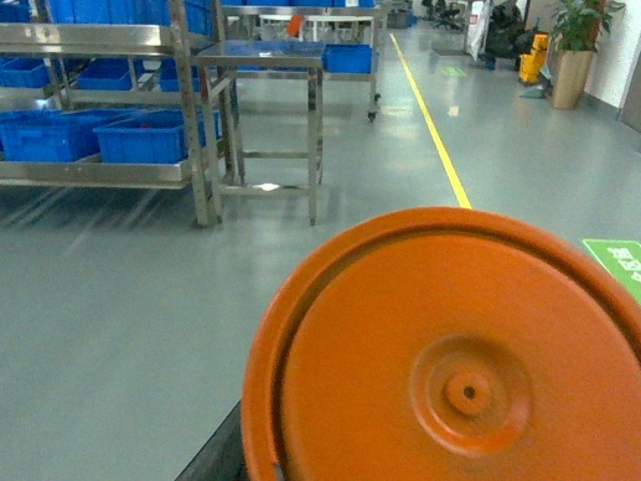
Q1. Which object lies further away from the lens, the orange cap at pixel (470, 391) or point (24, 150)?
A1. Point (24, 150) is the farther one.

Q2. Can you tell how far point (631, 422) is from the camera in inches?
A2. Roughly 2.5 inches from the viewpoint.

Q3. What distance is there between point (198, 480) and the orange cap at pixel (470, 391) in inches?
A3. Straight line: 1.6 inches.

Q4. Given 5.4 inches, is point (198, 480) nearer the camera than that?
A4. Yes.

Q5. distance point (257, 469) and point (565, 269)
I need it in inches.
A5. roughly 2.0 inches

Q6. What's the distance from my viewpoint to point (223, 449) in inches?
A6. About 2.8 inches.

